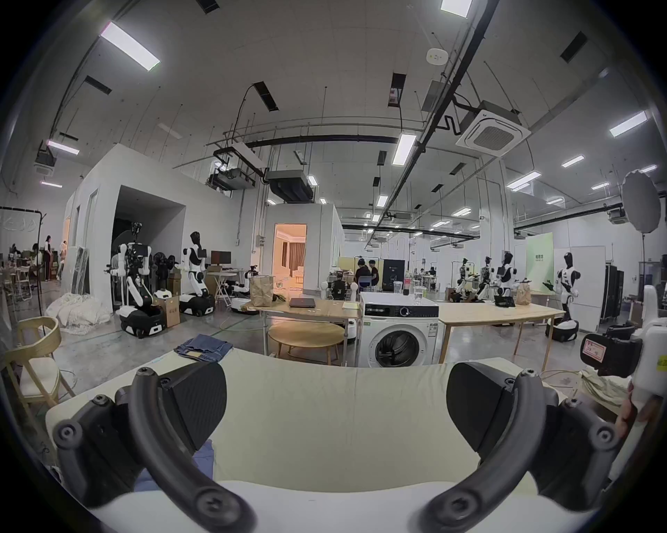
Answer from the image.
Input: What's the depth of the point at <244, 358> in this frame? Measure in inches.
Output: 36.9 inches or so.
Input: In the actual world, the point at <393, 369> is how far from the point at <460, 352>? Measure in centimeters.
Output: About 210.3 centimeters apart.
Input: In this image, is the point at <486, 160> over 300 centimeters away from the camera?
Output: yes
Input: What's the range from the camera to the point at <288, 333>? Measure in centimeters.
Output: Maybe 176.8 centimeters.
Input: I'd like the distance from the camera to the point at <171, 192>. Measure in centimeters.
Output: Looks like 326.9 centimeters.
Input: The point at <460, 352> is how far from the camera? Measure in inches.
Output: Around 89.7 inches.
